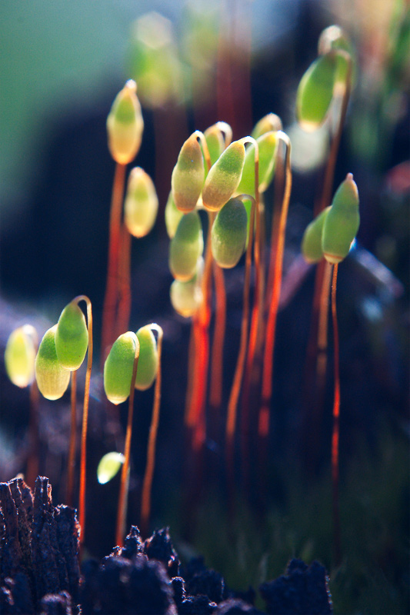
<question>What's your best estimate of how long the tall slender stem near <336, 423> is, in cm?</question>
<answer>1.3 cm</answer>
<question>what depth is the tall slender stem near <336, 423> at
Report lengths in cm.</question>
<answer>2.9 cm</answer>
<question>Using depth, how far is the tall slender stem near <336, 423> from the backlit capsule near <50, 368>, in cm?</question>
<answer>1.2 cm</answer>
